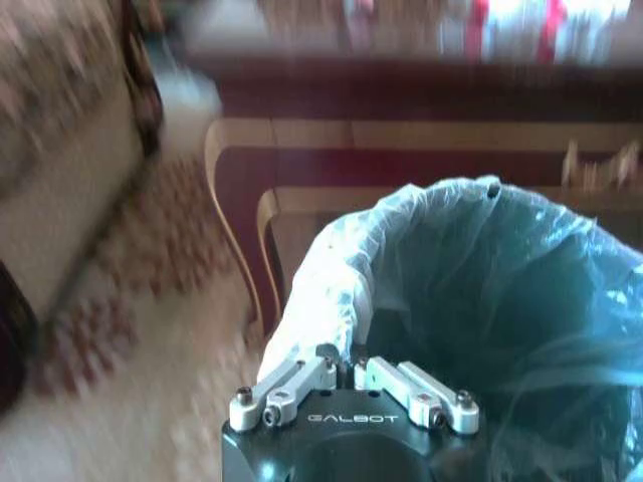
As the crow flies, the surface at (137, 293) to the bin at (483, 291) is 35.2in.
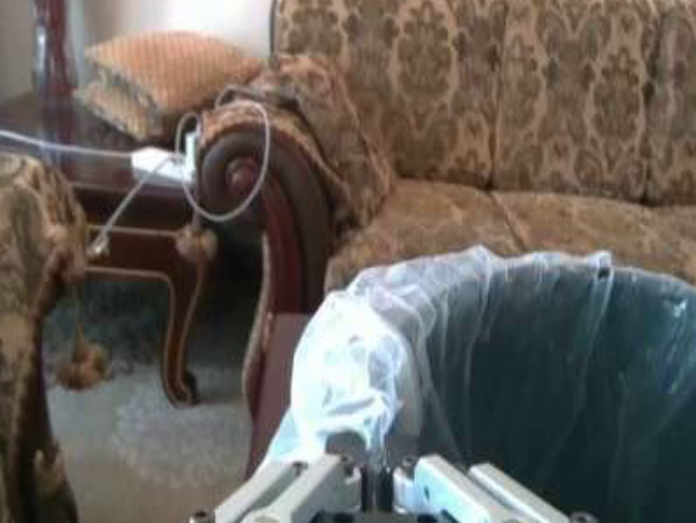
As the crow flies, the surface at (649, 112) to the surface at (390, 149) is 35.4in.
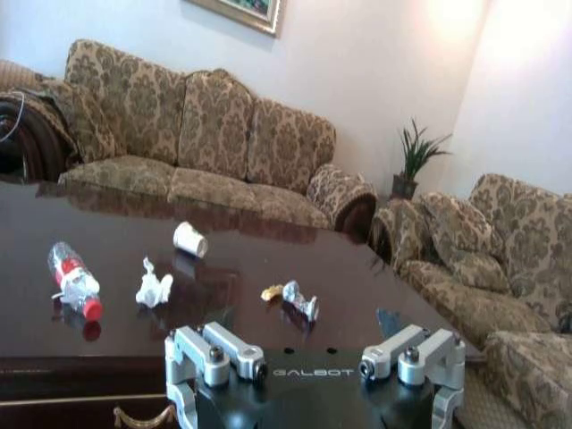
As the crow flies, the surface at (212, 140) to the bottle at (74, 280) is 68.2in.
